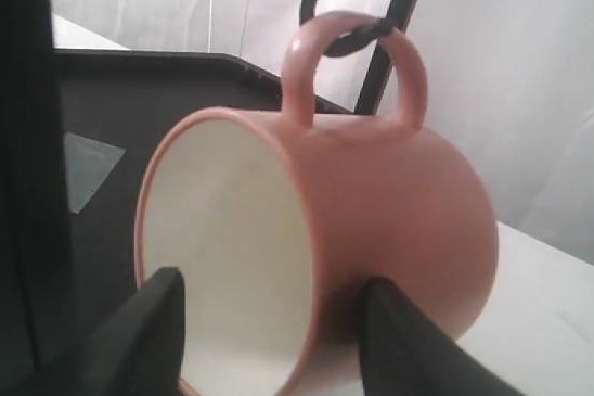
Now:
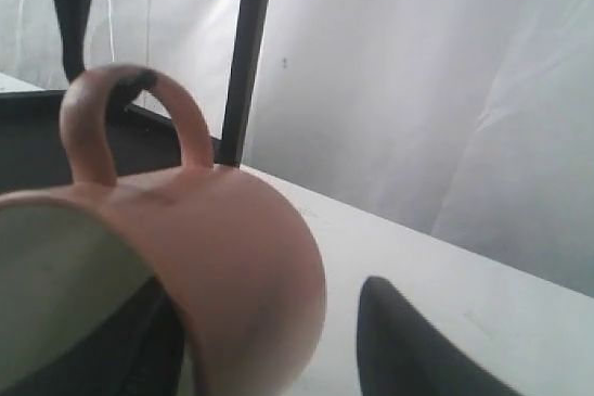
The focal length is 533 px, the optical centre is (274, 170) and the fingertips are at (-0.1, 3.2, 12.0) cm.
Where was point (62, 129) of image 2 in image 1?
[282, 69]
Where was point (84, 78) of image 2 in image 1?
[312, 23]
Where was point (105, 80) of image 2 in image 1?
[333, 27]
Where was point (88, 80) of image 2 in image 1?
[317, 25]
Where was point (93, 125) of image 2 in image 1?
[310, 69]
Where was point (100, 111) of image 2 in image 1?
[317, 57]
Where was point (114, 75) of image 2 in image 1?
[346, 22]
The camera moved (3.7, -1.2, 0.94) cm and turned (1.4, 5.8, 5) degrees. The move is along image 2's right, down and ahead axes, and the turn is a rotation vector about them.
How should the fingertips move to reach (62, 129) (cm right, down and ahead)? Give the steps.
Match in image 1: (282, 69)
Lens distortion: small
With the camera's turn undone = (282, 69) rotated by (-1.4, -5.8, -5) degrees = (220, 84)
Disparity in x = 220 − 62 = 158 px
Pixels from centre = 220 − 274 = -54 px
Depth = (focal length × move right − pixels from centre × move ahead) ÷ disparity = (533 × 3.7 − (-54) × 0.94) ÷ 158 = (1972.1 − (-50.76)) ÷ 158 = 2022.86 ÷ 158 = 12.8 cm
Right of the camera = (x − centre x) × depth ÷ focal length = (62 − 274) × 12.8 ÷ 533 = -5.1 cm
Down from the camera = (y − centre y) × depth ÷ focal length = (129 − 170) × 12.8 ÷ 533 = -1.0 cm
From the fingertips = (right, down, depth) − fingertips = (-5.1, -1.0, 12.8) − (-0.1, 3.2, 12.0) = (-5.0, -4.2, 0.8) cm
Between the fingers? no
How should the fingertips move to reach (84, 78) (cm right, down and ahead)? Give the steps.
Match in image 1: (312, 23)
Lens distortion: small
With the camera's turn undone = (312, 23) rotated by (-1.4, -5.8, -5) degrees = (246, 37)
Disparity in x = 246 − 84 = 162 px
Pixels from centre = 246 − 274 = -28 px
Depth = (focal length × move right − pixels from centre × move ahead) ÷ disparity = (533 × 3.7 − (-28) × 0.94) ÷ 162 = (1972.1 − (-26.32)) ÷ 162 = 1998.42 ÷ 162 = 12.3 cm
Right of the camera = (x − centre x) × depth ÷ focal length = (84 − 274) × 12.3 ÷ 533 = -4.4 cm
Down from the camera = (y − centre y) × depth ÷ focal length = (78 − 170) × 12.3 ÷ 533 = -2.1 cm
From the fingertips = (right, down, depth) − fingertips = (-4.4, -2.1, 12.3) − (-0.1, 3.2, 12.0) = (-4.3, -5.3, 0.3) cm
Between the fingers? no
